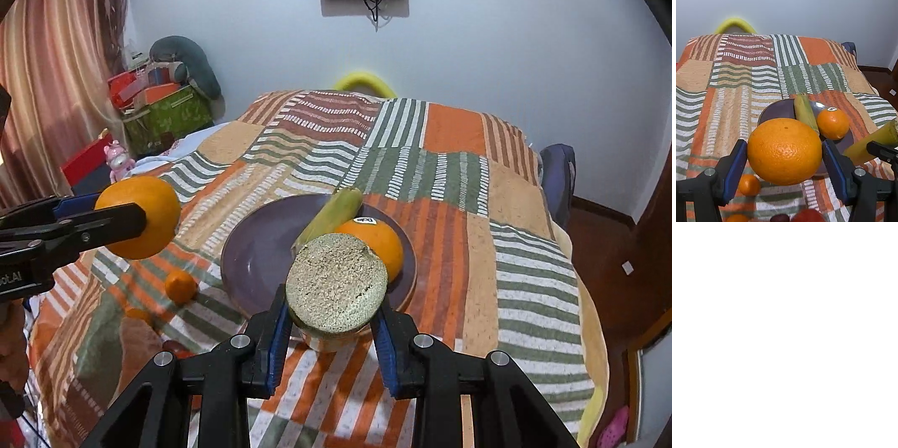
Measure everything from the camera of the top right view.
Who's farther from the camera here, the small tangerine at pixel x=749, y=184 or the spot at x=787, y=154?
small tangerine at pixel x=749, y=184
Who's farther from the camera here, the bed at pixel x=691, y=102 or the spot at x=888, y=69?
spot at x=888, y=69
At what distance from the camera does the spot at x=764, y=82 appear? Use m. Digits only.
0.402
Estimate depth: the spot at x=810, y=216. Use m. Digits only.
0.163
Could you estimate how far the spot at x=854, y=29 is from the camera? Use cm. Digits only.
134.4
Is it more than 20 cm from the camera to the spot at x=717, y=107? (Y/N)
Y
